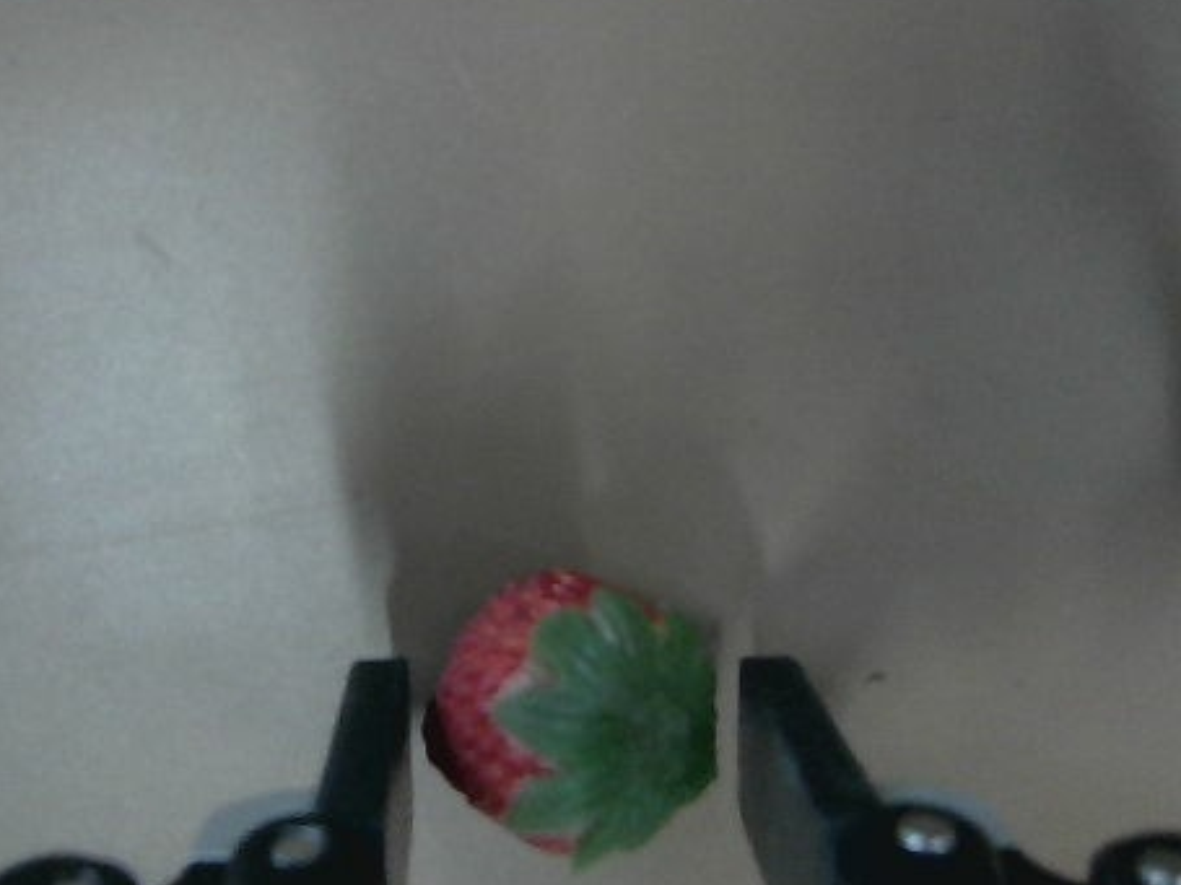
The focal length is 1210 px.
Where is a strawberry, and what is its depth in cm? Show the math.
Pixel: (572, 707)
Edge pixels: (453, 654), (711, 783)
Span in pixels = sqrt((711 - 453)^2 + (783 - 654)^2) = 288 px
Real span ≈ 3.2 cm
Depth = focal length * real span / span in pixels = 1210 * 3.2 / 288 = 13.4 cm
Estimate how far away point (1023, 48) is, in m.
0.137
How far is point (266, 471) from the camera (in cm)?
15.3
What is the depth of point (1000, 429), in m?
0.148
